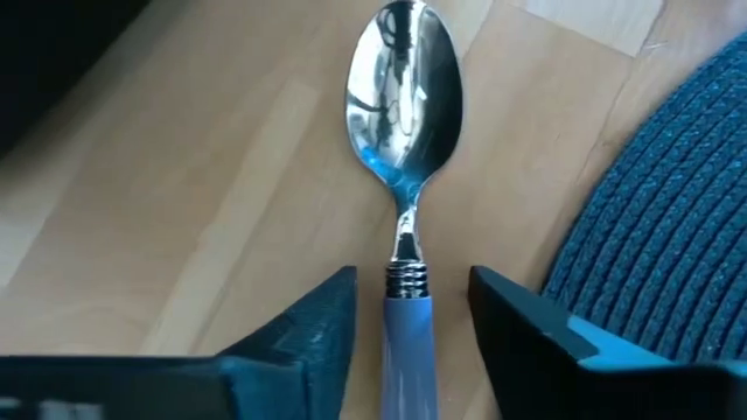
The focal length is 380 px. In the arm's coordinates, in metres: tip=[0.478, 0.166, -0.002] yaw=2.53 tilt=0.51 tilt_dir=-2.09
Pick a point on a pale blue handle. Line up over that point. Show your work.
Pale blue handle: at (409, 351)
Going straight down, the gripper lands at: (411, 279)
Error right in the image ~ -0.001 m
Error up in the image ~ -0.019 m
Image right, in the arm's axes = (cos(yaw), sin(yaw)) = (cos(2.53), sin(2.53)) = (-0.819, 0.574)
Image up, in the arm's axes = (-sin(yaw), cos(yaw)) = (-0.574, -0.819)
Move = error right * image right + error up * image up = -0.001 * (-0.819, 0.574) + (-0.019) * (-0.574, -0.819) = (0.012, 0.015) m
Goal = tip + move = (0.478, 0.166) + (0.012, 0.015) = (0.490, 0.181) m
Distance to move = sqrt(0.012**2 + 0.015**2) = 0.019 m
Already lined up (within 0.02 m)? 0.019 < 0.02, so yes
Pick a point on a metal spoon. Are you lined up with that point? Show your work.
Metal spoon: at (403, 106)
Going straight down, the gripper lands at: (411, 279)
Error right in the image ~ -0.002 m
Error up in the image ~ 0.048 m
Image right, in the arm's axes = (cos(yaw), sin(yaw)) = (cos(2.53), sin(2.53)) = (-0.819, 0.574)
Image up, in the arm's axes = (-sin(yaw), cos(yaw)) = (-0.574, -0.819)
Move = error right * image right + error up * image up = -0.002 * (-0.819, 0.574) + 0.048 * (-0.574, -0.819) = (-0.026, -0.040) m
Goal = tip + move = (0.478, 0.166) + (-0.026, -0.040) = (0.452, 0.126) m
Distance to move = sqrt((-0.026)**2 + (-0.040)**2) = 0.048 m
Lined up (within 0.02 m)? 0.048 >= 0.02, so no
